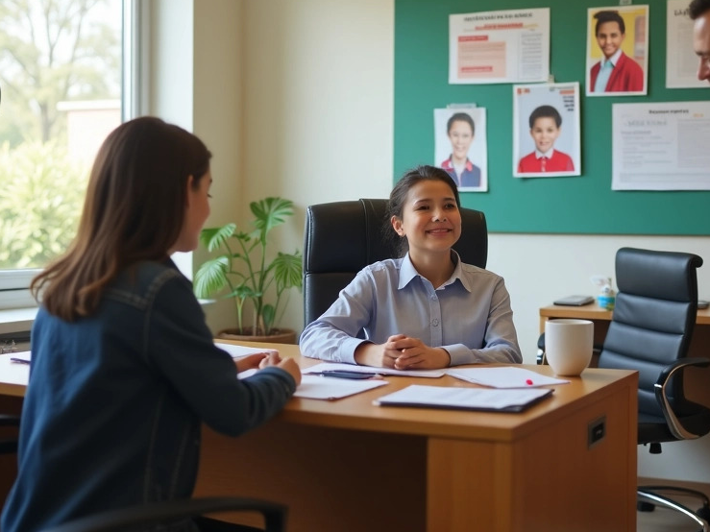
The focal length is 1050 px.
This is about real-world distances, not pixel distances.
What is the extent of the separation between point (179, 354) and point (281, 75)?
11.5ft

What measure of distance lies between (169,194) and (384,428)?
0.51 metres

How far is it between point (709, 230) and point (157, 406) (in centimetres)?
301

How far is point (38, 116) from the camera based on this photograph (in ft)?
14.0

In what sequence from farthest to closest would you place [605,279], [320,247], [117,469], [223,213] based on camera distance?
[223,213]
[605,279]
[320,247]
[117,469]

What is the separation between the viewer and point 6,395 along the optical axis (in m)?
2.14

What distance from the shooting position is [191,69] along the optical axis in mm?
4709

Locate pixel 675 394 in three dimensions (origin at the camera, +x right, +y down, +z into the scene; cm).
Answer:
(109, 44, 352)

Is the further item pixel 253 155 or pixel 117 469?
pixel 253 155

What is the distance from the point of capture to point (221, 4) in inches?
192

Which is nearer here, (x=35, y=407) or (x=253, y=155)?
(x=35, y=407)

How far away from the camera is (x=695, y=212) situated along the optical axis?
4123mm

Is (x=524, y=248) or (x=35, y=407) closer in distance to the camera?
(x=35, y=407)

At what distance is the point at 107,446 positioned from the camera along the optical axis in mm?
1621

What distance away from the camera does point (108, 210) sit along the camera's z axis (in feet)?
5.55

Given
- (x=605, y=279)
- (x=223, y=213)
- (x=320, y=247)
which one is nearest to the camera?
(x=320, y=247)

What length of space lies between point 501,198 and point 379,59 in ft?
2.85

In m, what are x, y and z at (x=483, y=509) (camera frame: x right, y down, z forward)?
(0.20, 0.37, 1.61)

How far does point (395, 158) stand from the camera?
15.4ft

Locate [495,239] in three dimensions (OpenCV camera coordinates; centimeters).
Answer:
(61, -11, 452)

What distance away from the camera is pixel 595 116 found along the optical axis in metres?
4.29

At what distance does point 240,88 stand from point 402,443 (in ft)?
10.1

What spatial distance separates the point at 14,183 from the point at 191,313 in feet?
9.09
